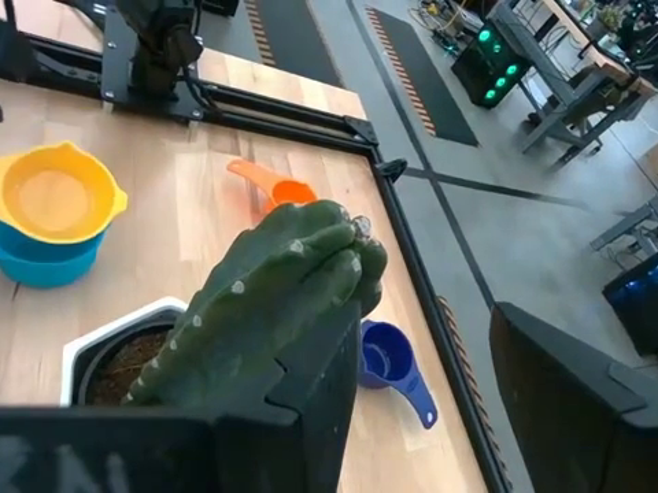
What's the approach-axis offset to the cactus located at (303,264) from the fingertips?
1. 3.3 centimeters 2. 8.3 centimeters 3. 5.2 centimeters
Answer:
3
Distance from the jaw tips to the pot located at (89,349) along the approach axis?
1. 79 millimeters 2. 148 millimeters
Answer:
2
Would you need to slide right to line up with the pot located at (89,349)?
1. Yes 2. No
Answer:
2
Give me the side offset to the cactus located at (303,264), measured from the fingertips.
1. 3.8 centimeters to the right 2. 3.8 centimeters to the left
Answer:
2
